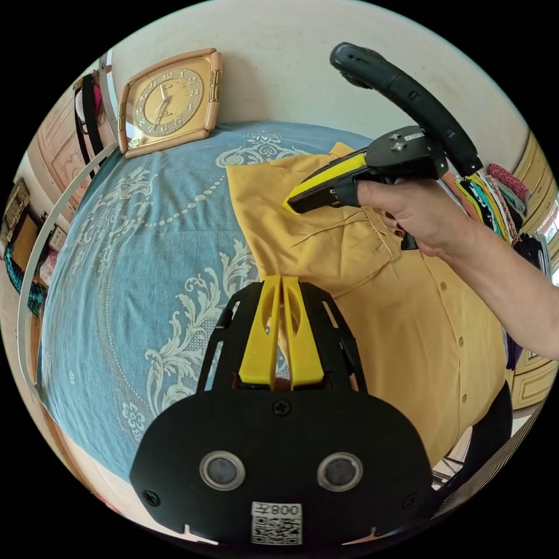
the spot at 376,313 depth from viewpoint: 6.5 in
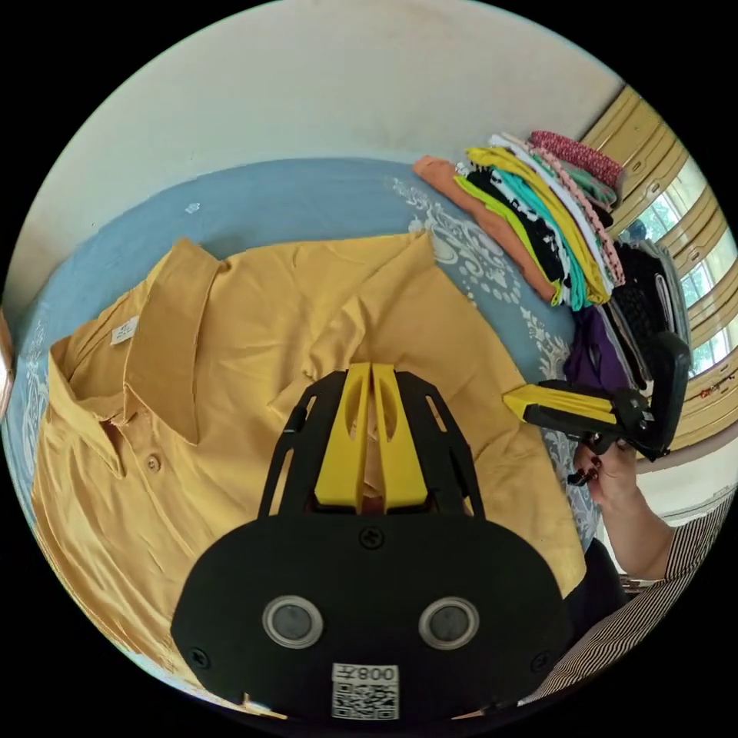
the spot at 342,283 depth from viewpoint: 6.8 in
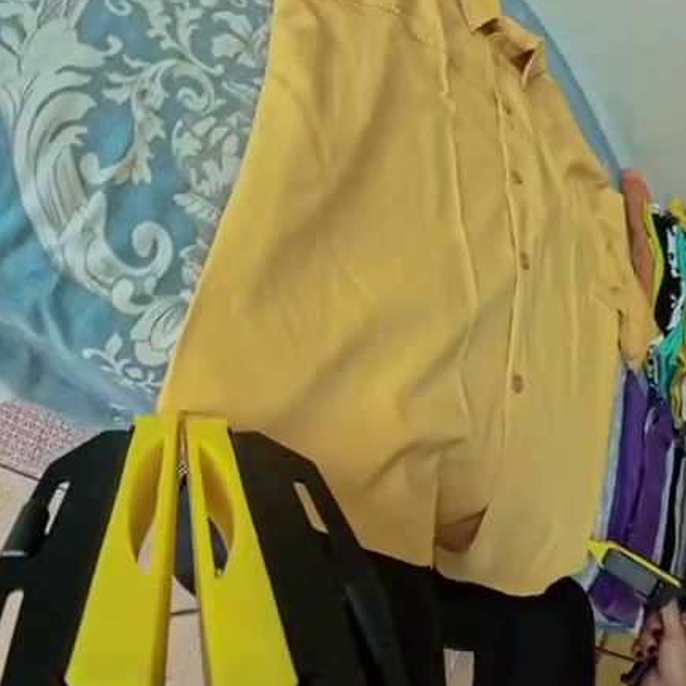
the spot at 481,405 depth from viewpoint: 12.3 in
